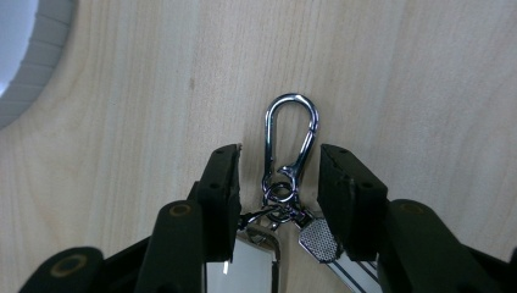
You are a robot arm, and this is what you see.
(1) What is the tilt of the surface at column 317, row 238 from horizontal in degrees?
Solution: 4
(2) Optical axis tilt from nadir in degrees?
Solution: 11
